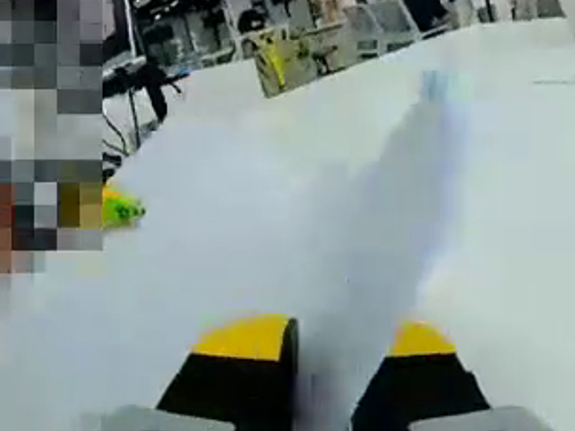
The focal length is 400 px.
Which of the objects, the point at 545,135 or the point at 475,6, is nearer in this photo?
the point at 545,135

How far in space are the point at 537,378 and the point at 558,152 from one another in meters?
0.179

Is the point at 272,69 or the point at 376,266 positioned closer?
the point at 376,266

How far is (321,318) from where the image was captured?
0.167 meters

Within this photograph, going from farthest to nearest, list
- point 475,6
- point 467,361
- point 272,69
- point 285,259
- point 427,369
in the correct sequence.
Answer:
1. point 475,6
2. point 272,69
3. point 285,259
4. point 467,361
5. point 427,369

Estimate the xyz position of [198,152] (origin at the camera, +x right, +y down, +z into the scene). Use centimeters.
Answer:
(-11.2, -7.6, 48.9)

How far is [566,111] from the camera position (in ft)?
0.887

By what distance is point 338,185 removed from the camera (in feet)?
0.943

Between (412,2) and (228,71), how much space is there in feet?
5.534

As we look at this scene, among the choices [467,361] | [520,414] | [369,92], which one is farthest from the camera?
[369,92]

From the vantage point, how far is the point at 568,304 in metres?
0.121

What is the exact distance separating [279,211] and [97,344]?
0.148 metres

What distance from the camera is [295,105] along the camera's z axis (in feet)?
1.946

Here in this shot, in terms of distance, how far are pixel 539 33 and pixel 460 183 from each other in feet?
2.093

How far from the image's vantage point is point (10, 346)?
0.194 meters

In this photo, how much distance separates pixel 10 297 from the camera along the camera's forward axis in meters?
0.254

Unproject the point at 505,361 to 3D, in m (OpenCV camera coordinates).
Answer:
(0.071, 0.053, 0.114)

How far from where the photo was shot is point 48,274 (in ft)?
0.909

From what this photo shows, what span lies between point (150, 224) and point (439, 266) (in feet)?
0.765

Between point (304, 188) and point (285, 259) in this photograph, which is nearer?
point (285, 259)

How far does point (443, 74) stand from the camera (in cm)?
50.9

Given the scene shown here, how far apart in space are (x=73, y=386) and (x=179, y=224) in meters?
0.165

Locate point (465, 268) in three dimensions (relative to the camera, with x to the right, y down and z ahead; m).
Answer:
(0.078, 0.026, 0.164)
